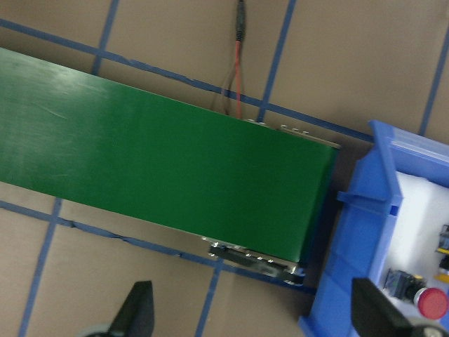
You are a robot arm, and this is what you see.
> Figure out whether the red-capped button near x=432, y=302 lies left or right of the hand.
Right.
